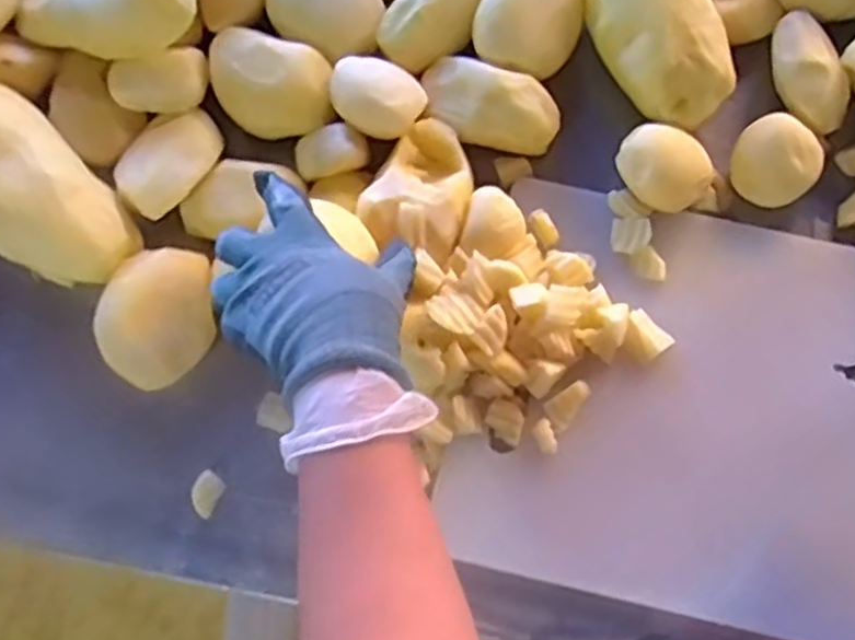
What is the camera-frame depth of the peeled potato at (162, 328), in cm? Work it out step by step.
Edge pixels: (156, 249), (156, 392)
True span parallel to the image plane ≈ 9.0 cm
Span in the image = 392 − 249 = 143 px
Focal length ≈ 800 px
Depth = focal length × true span / span in the image = 800 × 9.0 / 143 = 50.3 cm
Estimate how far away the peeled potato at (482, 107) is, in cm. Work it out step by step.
Edge pixels: (421, 82), (560, 125)
True span parallel to the image plane ≈ 9.9 cm
Span in the image = √((560 − 421)² + (125 − 82)²) = 145 px
Depth = focal length × true span / span in the image = 800 × 9.9 / 145 = 54.6 cm
